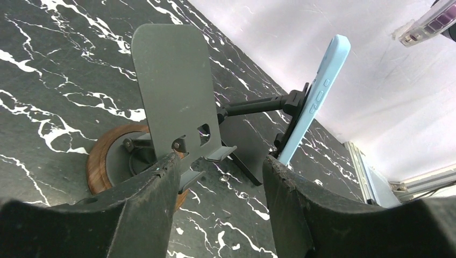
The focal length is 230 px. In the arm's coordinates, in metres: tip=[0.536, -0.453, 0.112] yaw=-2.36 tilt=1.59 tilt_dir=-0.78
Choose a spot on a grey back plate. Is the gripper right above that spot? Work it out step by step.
Grey back plate: at (170, 54)
Spot straight below the gripper: (192, 177)
Offset right in the picture ≈ -0.054 m
Offset up in the picture ≈ 0.045 m
Picture right, in the arm's axes = (cos(yaw), sin(yaw)) = (cos(-2.36), sin(-2.36)) = (-0.710, -0.704)
Picture up, in the arm's axes = (-sin(yaw), cos(yaw)) = (0.704, -0.710)
Move = offset right · picture right + offset up · picture up = -0.054 · (-0.710, -0.704) + 0.045 · (0.704, -0.710) = (0.070, 0.006) m
New position = tip + move = (0.536, -0.453) + (0.070, 0.006) = (0.606, -0.447) m
Distance to move = √(0.070² + 0.006²) = 0.070 m
Lined up (within 0.02 m)? 0.070 ≥ 0.02, so no
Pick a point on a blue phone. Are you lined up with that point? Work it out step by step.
Blue phone: at (337, 50)
Spot straight below the gripper: (192, 177)
Offset right in the picture ≈ 0.067 m
Offset up in the picture ≈ 0.102 m
Picture right, in the arm's axes = (cos(yaw), sin(yaw)) = (cos(-2.36), sin(-2.36)) = (-0.710, -0.704)
Picture up, in the arm's axes = (-sin(yaw), cos(yaw)) = (0.704, -0.710)
Move = offset right · picture right + offset up · picture up = 0.067 · (-0.710, -0.704) + 0.102 · (0.704, -0.710) = (0.024, -0.120) m
New position = tip + move = (0.536, -0.453) + (0.024, -0.120) = (0.560, -0.573) m
Distance to move = √(0.024² + (-0.120)²) = 0.122 m
Lined up (within 0.02 m)? 0.122 ≥ 0.02, so no
